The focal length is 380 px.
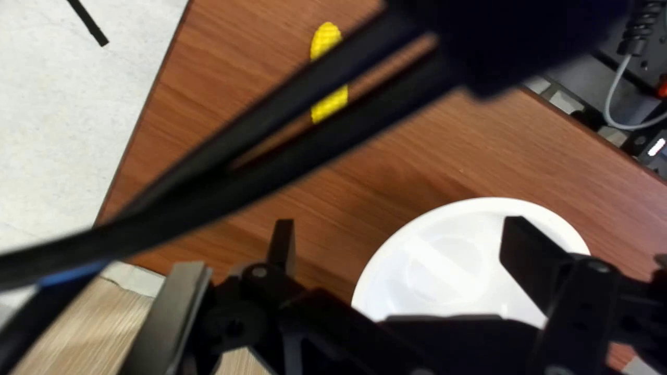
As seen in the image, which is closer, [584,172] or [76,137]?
[584,172]

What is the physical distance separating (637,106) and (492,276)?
0.222m

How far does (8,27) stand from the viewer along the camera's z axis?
3.397ft

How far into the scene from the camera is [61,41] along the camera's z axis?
41.60 inches

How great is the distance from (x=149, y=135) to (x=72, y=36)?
0.974 metres

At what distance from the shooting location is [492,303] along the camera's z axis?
1.239 ft

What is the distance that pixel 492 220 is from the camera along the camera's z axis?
1.157 feet

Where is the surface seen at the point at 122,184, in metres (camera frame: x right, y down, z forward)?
(-0.200, -0.004, 0.358)

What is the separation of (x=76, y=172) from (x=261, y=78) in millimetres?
1120

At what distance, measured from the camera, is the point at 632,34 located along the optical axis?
33.2cm

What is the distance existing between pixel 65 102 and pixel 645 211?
1.343 metres

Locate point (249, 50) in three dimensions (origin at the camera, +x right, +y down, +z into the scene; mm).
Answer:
(-73, -119, 327)

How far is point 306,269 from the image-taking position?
1.290 ft

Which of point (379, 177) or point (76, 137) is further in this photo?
point (76, 137)

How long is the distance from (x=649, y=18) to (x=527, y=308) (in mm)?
280

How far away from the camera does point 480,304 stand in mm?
382

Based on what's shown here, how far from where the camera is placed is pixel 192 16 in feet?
1.038

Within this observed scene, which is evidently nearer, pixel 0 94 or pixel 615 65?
pixel 615 65

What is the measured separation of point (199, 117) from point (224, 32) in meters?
0.077

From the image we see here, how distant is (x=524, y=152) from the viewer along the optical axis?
0.364 metres

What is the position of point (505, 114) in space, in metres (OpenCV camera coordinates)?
(0.156, -0.069, 0.352)
